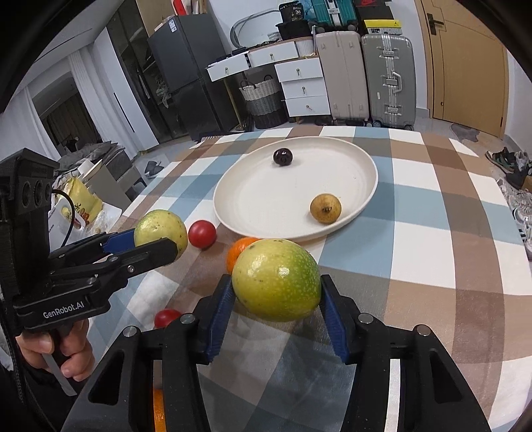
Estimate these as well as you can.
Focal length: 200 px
Of the green-yellow fruit at (276,276) and the red fruit at (202,233), is the green-yellow fruit at (276,276) the one that isn't nearer the camera? Format: JSON -> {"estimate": "no"}
If the lens is focused on the green-yellow fruit at (276,276), should I tell the photographer to turn the focus nearer or farther to sharpen the red fruit at (202,233)? Format: JSON -> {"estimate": "farther"}
